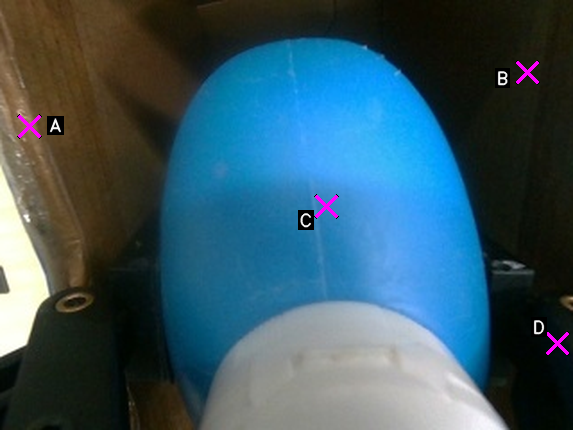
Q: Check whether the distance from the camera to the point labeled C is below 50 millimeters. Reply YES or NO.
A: NO
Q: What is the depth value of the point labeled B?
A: about 90 millimeters
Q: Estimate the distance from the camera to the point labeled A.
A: about 58 millimeters
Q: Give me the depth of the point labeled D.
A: about 66 millimeters
